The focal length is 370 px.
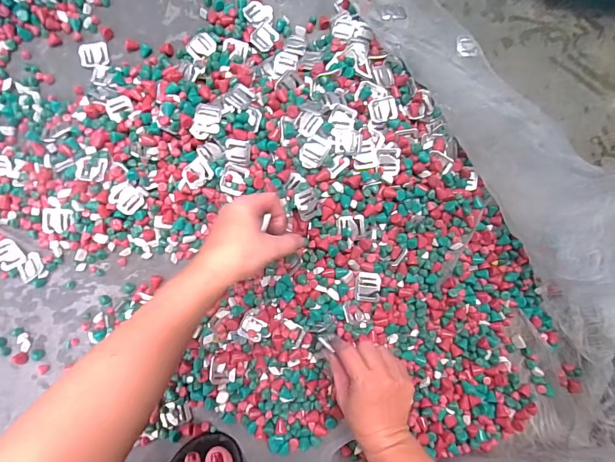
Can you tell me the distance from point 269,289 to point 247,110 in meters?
0.220

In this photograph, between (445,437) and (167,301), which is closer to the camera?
(167,301)

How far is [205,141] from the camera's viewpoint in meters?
0.459

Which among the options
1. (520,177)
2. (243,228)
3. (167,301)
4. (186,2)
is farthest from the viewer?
(186,2)

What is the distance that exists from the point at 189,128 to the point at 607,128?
0.575 m

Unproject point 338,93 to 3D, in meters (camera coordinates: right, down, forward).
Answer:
(0.039, -0.176, 0.480)

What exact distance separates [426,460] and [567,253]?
0.904 ft

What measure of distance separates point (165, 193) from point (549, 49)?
22.75 inches

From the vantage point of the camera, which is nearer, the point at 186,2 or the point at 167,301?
the point at 167,301

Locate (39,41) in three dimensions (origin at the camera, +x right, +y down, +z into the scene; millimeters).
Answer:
(-355, -251, 494)

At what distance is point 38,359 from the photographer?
44.4 centimetres

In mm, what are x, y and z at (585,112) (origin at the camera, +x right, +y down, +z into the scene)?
(398, -169, 533)

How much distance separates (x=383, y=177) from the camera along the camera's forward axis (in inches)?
18.39

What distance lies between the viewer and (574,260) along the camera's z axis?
0.425 meters

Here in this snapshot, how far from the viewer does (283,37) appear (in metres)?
0.514

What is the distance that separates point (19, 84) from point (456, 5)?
61.6cm

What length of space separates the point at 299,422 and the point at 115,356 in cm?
26.8

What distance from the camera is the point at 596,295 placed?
452 mm

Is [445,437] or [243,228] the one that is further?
[445,437]

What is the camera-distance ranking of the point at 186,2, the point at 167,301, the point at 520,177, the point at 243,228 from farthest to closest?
1. the point at 186,2
2. the point at 520,177
3. the point at 243,228
4. the point at 167,301

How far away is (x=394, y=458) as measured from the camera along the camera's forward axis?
1.193 feet

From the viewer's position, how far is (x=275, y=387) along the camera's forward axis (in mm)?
456

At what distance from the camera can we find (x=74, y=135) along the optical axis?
470 millimetres
